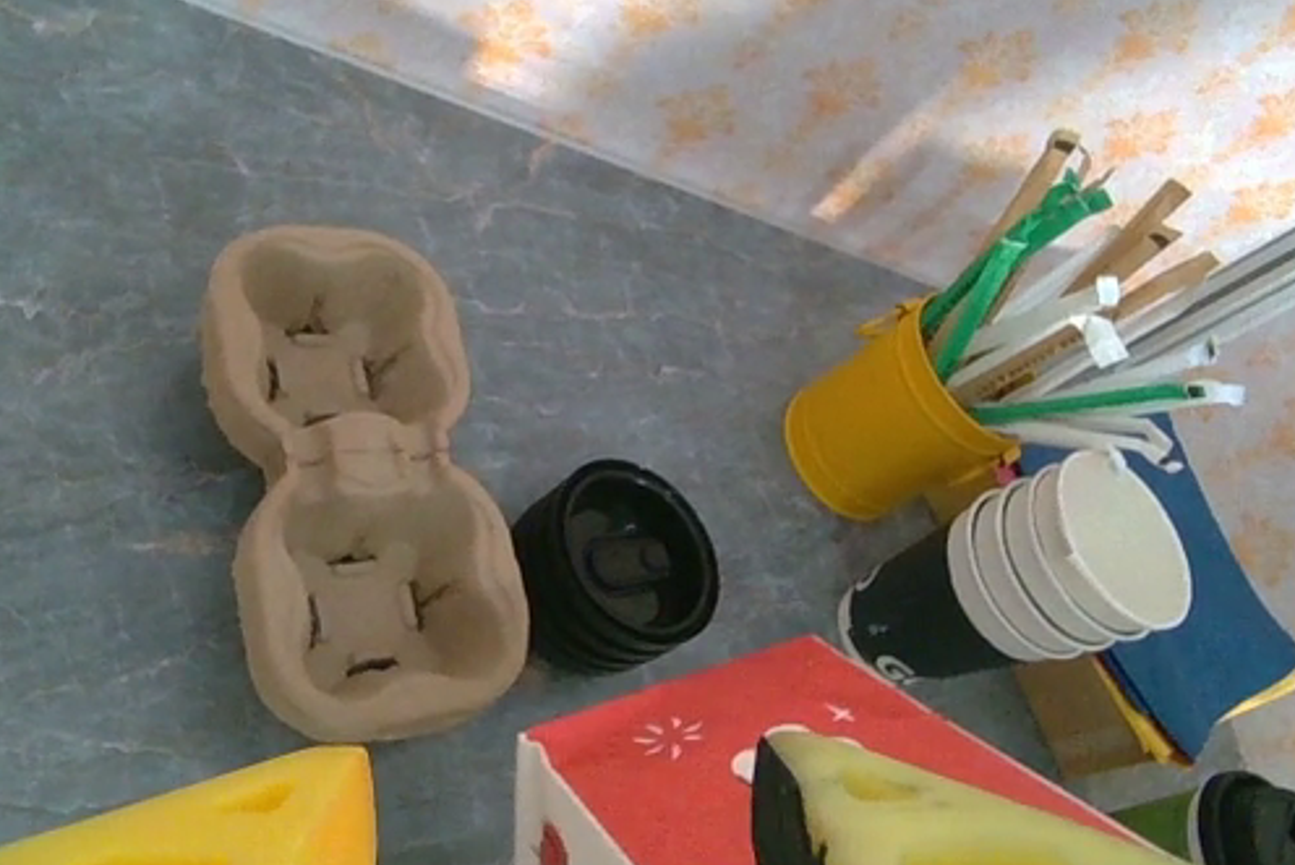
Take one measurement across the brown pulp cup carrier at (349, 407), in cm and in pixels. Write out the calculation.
Physical size ≈ 21.4 cm
Edge pixels: (319, 228), (404, 736)
Apparent size = √((404 - 319)² + (736 - 228)²) = 515 px
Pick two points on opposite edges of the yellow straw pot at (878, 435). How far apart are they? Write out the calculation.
Physical size ≈ 8.7 cm
Edge pixels: (845, 362), (925, 490)
Apparent size = √((925 - 845)² + (490 - 362)²) = 151 px
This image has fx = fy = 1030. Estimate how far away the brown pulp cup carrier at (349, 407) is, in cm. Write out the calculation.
Distance from the camera = focal length × physical size / apparent size = 1030 × 21.4 / 515 = 42.8 cm
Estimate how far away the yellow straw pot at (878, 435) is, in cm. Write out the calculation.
Distance from the camera = focal length × physical size / apparent size = 1030 × 8.7 / 151 = 59.3 cm
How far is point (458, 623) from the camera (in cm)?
41.5
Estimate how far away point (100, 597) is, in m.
0.401
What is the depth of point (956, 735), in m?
0.292
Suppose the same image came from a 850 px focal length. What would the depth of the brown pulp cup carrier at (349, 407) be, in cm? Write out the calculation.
Distance from the camera = focal length × physical size / apparent size = 850 × 21.4 / 515 = 35.3 cm
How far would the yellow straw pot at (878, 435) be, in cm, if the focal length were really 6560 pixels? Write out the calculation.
Distance from the camera = focal length × physical size / apparent size = 6560 × 8.7 / 151 = 378.0 cm
